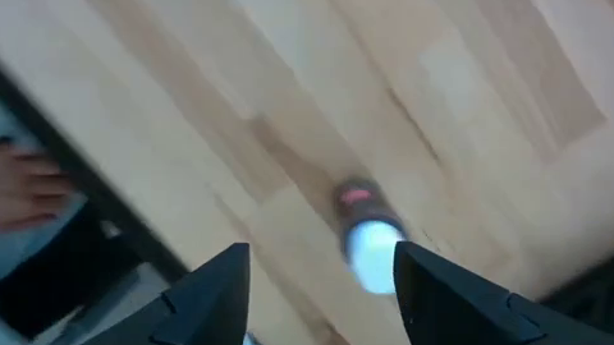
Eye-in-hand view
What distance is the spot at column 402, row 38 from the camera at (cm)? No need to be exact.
It's 25 cm away.
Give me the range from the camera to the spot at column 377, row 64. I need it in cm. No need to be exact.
It's roughly 26 cm from the lens.
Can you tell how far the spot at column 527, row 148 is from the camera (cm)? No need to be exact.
Approximately 27 cm.
